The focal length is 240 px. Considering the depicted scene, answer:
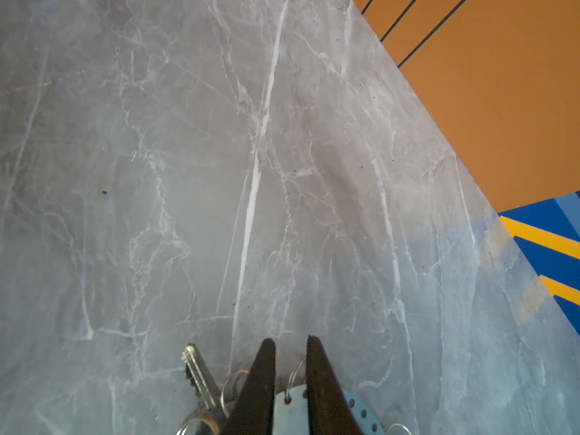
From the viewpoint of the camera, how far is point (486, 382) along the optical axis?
0.214 m

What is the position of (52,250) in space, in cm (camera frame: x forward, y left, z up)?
(11.6, 11.2, -1.4)

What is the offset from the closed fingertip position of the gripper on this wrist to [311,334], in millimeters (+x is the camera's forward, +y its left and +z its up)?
(63, -14, -22)

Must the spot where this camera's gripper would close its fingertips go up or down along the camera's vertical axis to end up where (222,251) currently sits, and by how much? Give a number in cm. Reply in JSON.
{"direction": "up", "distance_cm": 2.9}

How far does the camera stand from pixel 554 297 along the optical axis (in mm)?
297

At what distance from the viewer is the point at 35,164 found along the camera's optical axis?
121 millimetres

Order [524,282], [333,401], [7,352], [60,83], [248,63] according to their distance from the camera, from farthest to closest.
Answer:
[524,282]
[248,63]
[60,83]
[7,352]
[333,401]

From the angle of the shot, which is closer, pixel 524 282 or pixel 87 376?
pixel 87 376

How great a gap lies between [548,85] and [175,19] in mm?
317

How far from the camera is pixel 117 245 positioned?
4.99 inches

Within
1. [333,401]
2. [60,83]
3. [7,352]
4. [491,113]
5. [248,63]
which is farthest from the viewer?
[491,113]

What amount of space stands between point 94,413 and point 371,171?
228 mm

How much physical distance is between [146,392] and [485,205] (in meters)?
0.355

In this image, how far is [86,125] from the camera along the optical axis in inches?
5.29

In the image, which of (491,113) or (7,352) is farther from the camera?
(491,113)

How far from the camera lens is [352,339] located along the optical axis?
0.170 metres

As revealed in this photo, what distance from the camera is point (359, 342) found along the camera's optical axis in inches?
6.76

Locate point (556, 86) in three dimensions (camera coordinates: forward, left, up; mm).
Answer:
(210, -233, 107)

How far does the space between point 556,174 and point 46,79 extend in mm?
413

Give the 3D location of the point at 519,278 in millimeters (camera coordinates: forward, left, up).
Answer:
(279, -261, -64)

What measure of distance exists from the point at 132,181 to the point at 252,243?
0.249ft

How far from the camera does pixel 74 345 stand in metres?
0.111

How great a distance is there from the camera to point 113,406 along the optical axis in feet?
0.367

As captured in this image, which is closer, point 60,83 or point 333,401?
point 333,401

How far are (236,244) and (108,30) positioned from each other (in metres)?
0.152

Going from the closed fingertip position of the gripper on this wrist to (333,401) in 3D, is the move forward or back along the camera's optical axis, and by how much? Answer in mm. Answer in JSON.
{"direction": "back", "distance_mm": 30}

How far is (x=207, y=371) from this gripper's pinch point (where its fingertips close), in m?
0.061
